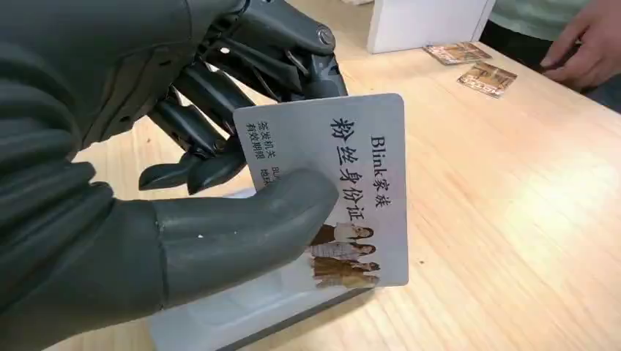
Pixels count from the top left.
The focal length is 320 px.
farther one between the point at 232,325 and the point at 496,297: The point at 496,297
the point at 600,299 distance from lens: 7.5 inches
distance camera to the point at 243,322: 5.6 inches
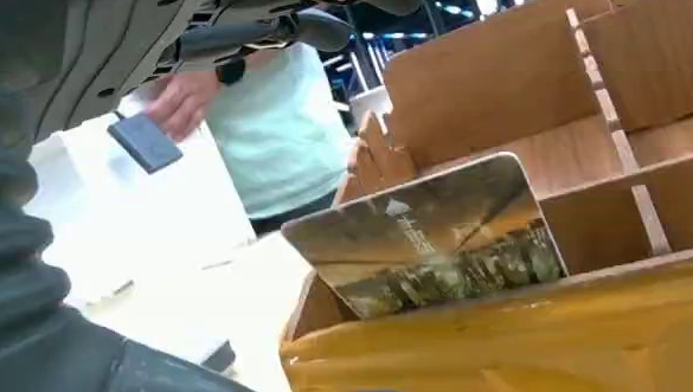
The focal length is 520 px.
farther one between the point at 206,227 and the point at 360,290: The point at 206,227
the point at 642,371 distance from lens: 4.0 inches
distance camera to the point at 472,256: 4.3 inches
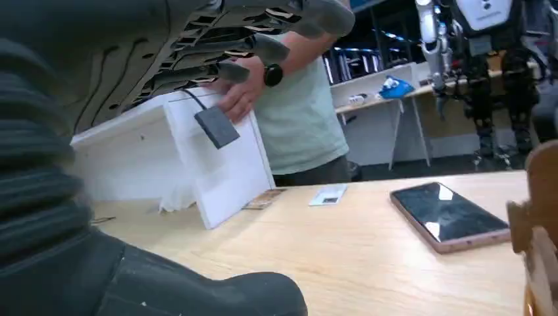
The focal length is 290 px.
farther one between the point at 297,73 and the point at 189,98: The point at 297,73
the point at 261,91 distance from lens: 23.9 inches
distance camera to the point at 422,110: 101.9 inches
